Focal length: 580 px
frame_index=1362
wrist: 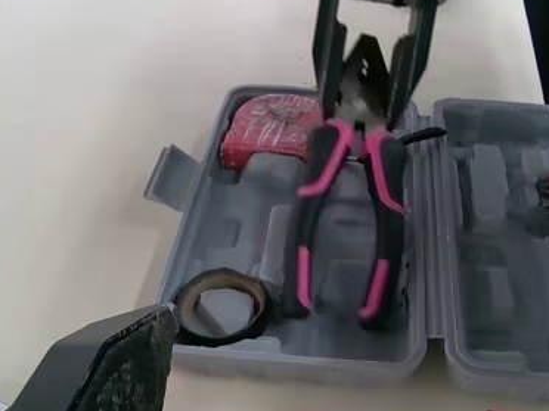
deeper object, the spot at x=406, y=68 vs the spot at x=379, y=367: the spot at x=406, y=68
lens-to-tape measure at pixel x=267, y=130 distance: 31.9 cm
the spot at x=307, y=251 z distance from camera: 25.5 cm
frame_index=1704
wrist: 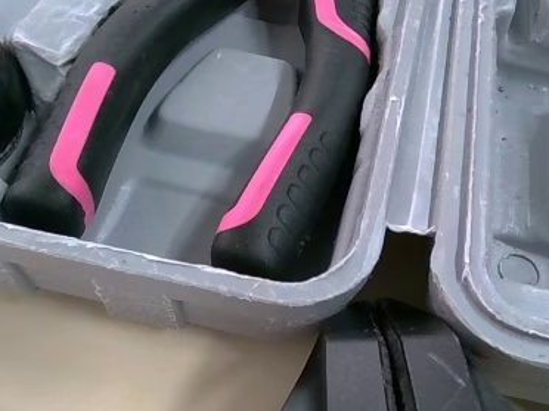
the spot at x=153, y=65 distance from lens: 10.9 cm
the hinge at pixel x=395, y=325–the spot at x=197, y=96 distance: 6.0 cm
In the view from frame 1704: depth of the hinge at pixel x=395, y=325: 7.7 cm
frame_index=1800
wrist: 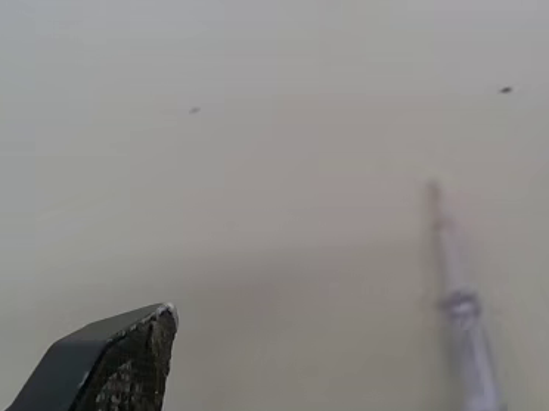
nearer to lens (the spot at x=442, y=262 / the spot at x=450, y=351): the spot at x=450, y=351
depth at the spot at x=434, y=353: 14.9 cm
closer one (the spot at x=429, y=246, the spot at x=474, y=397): the spot at x=474, y=397
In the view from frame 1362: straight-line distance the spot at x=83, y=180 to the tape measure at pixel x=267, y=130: 10.2 cm
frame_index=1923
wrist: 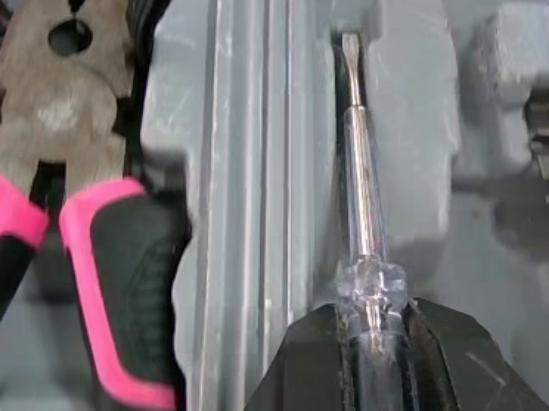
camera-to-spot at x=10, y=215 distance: 10.3 cm
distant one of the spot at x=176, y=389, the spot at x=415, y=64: the spot at x=415, y=64
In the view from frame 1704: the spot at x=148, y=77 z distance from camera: 10.8 cm
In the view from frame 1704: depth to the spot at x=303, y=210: 8.7 cm
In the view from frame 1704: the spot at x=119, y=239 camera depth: 10.2 cm
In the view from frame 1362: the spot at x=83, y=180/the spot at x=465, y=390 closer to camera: the spot at x=465, y=390
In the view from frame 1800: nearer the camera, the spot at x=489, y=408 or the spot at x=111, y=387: the spot at x=111, y=387
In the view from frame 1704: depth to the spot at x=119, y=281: 8.2 cm
